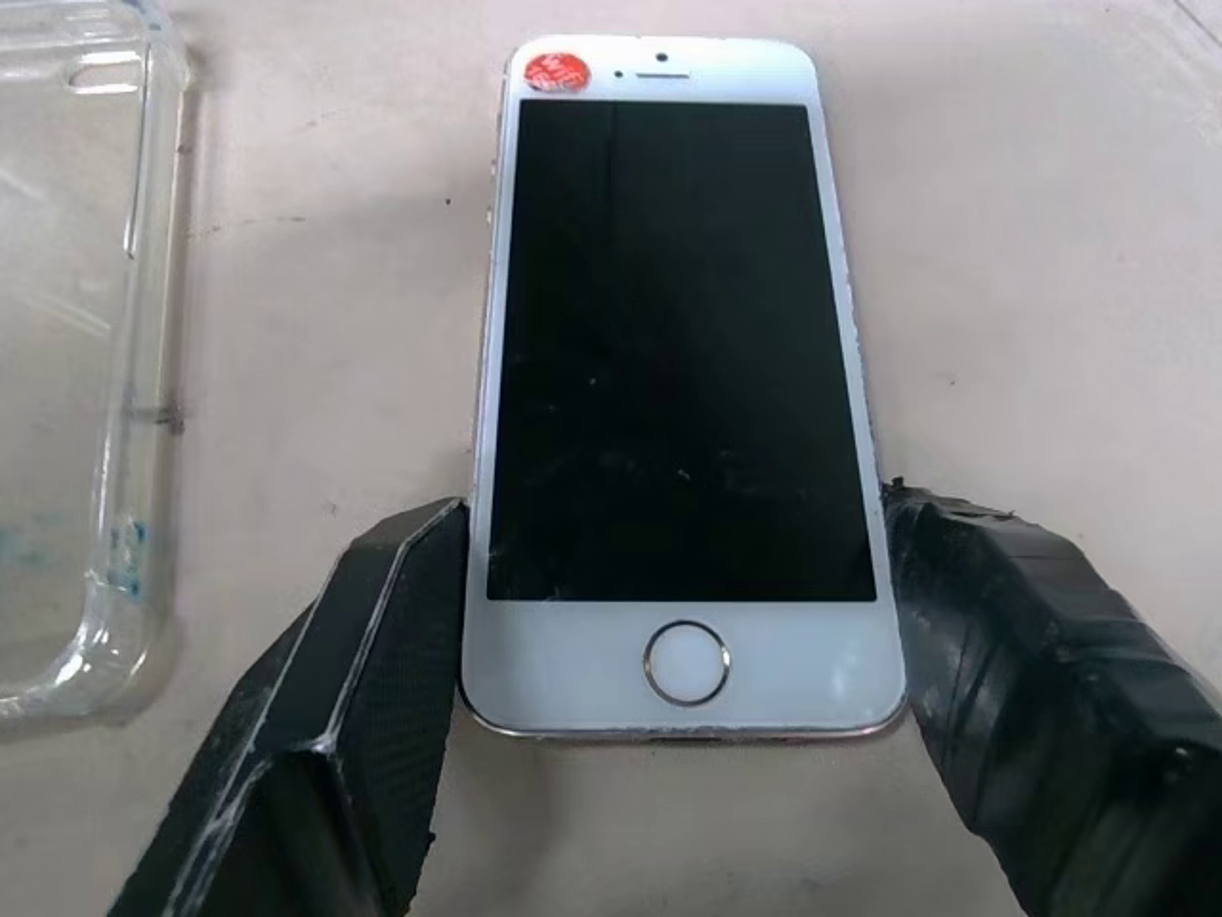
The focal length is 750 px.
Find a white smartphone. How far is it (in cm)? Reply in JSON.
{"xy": [676, 572], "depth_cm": 9.4}
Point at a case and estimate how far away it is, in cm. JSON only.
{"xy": [90, 67], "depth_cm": 13.1}
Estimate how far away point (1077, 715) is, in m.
0.060
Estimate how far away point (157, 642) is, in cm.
9.8
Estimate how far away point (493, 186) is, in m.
0.128
